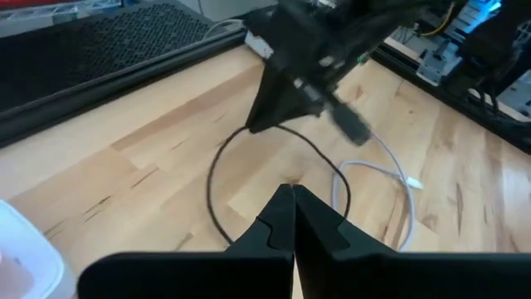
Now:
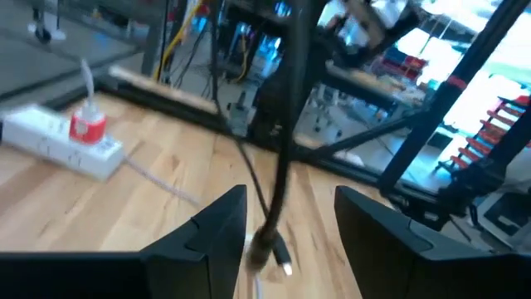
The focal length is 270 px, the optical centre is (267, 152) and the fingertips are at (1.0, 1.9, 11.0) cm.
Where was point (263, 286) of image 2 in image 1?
[416, 225]
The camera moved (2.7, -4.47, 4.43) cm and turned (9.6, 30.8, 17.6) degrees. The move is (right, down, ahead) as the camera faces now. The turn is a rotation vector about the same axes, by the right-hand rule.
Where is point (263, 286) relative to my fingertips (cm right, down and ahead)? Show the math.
In image 1: (416, 225)
Lens distortion: small
Corrected for the turn = (416, 225) rotated by (-9.6, -30.8, -17.6) degrees = (282, 238)
Shift in y = 238 - 286 = -48 px
Pixels from centre = 238 - 152 = 86 px
Depth = (focal length * move down - pixels from centre * move ahead) / shift = (270 * (-4.47) - 86 * 4.43) / (-48) = (-1206.9 - 380.98) / (-48) = -1587.88 / (-48) = 33.1 cm
Right of the camera = (x - centre x) * depth / focal length = (263 - 267) * 33.1 / 270 = -0.5 cm
Down from the camera = (y - centre y) * depth / focal length = (286 - 152) * 33.1 / 270 = 16.4 cm
Offset = (right, down, depth) - fingertips = (-0.5, 16.4, 33.1) - (1.0, 1.9, 11.0) = (-1.5, 14.5, 22.1) cm
Between the fingers? no
